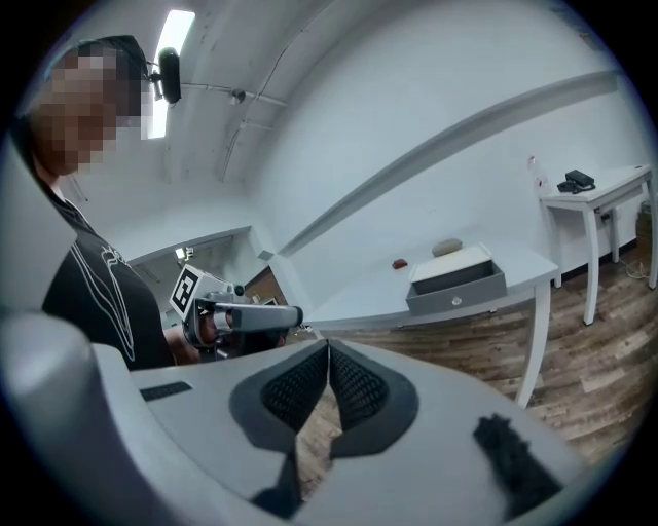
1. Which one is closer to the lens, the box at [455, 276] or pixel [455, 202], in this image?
That's the box at [455, 276].
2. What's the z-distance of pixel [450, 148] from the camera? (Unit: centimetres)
The depth is 86.8 centimetres.
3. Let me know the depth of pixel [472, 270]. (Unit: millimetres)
It's 327 millimetres away.
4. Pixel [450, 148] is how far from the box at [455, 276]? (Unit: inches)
They're about 48.3 inches apart.
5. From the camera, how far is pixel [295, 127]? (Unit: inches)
That's 58.0 inches.
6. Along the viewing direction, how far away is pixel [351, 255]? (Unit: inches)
Its depth is about 70.0 inches.
